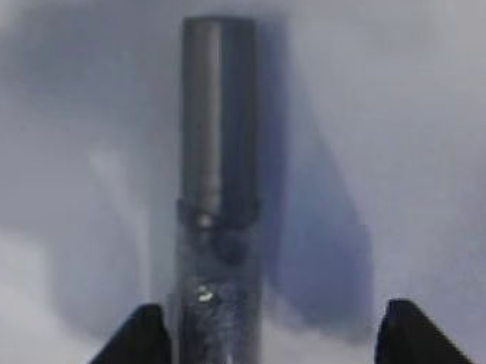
In the gripper's own frame, what's the up/down move from the current aim to the tube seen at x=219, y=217?
Answer: It's 2.1 centimetres up.
Estimate the left/right move needed to align the gripper with the tube.
Answer: 0.8 centimetres left or so.
How far does the tube lie from the point of view of this shot?
Answer: It's roughly 11.1 centimetres from the lens.
